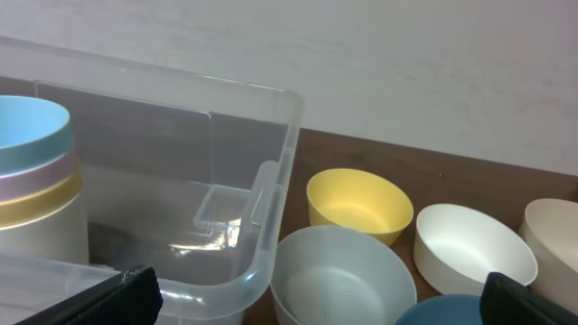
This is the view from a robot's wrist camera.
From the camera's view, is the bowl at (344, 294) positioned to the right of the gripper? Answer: Yes.
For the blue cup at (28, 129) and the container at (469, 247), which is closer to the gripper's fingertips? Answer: The blue cup.
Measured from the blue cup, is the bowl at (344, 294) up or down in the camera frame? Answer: Down.
